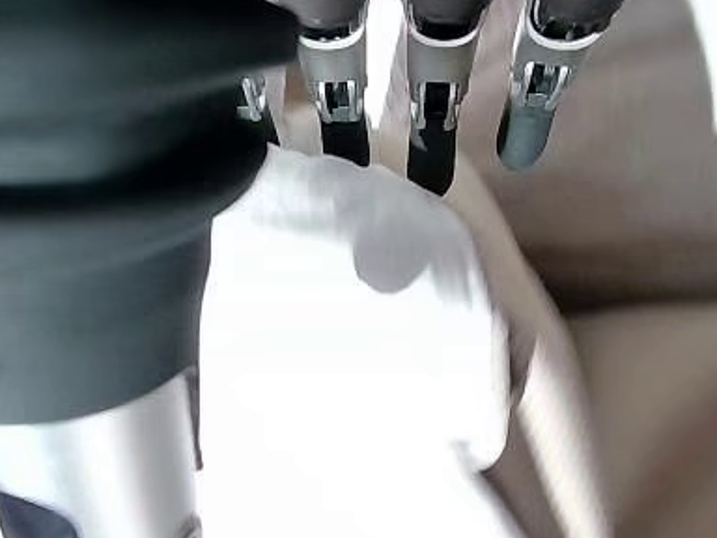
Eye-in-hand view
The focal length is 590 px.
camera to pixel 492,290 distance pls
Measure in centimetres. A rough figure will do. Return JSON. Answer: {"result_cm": 14}
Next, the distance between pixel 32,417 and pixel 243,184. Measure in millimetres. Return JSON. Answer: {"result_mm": 35}
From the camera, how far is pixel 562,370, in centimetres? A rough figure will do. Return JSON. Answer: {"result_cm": 16}
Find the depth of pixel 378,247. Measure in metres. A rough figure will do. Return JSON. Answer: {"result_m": 0.13}
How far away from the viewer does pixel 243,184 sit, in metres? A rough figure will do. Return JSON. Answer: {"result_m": 0.07}
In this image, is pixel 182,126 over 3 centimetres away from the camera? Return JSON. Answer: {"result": true}
